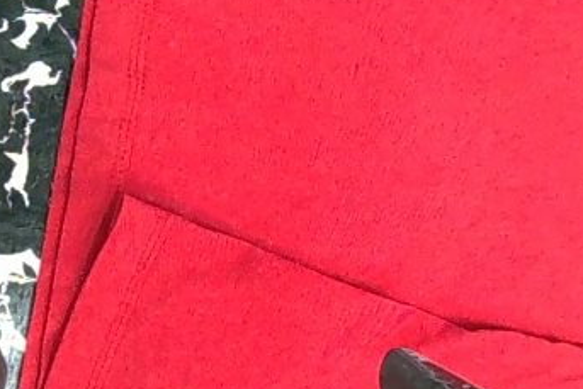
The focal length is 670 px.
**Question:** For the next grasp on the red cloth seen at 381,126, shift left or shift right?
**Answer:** right

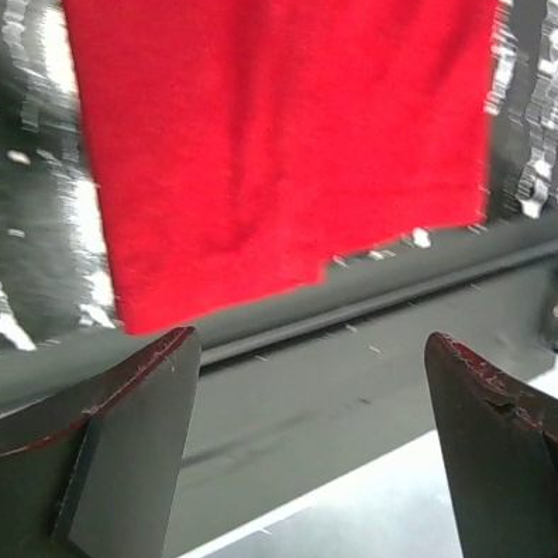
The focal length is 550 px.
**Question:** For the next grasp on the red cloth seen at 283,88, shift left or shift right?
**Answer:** left

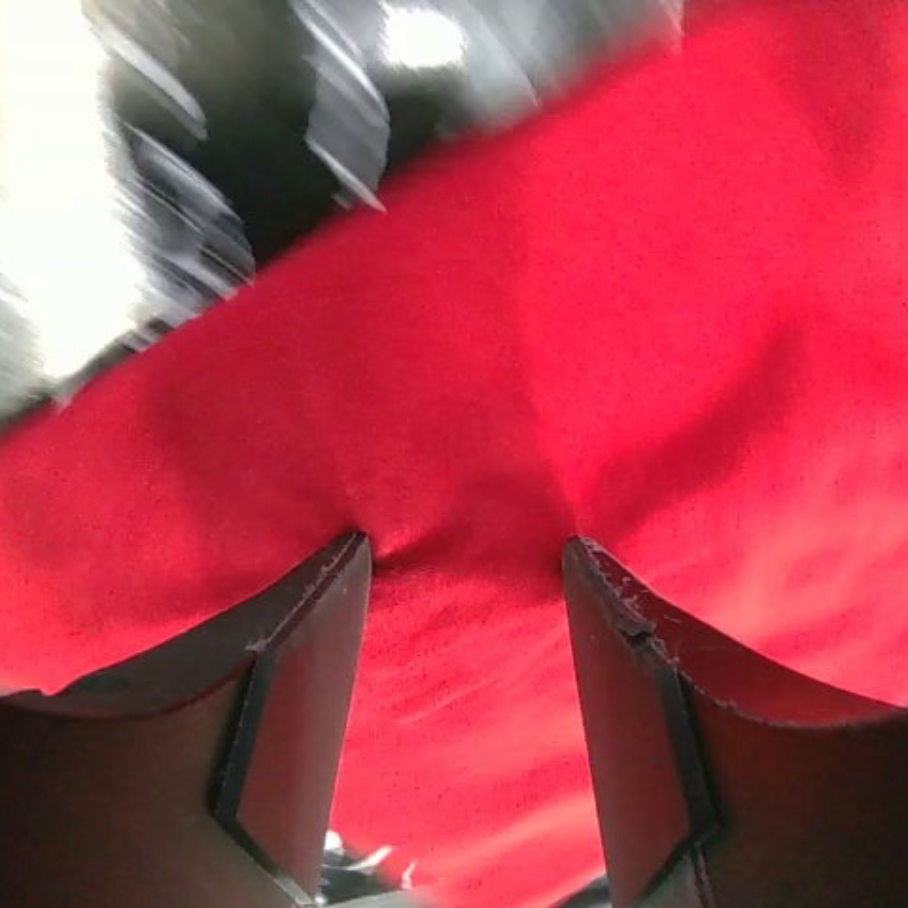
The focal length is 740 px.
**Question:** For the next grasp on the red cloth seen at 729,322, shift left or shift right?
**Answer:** right

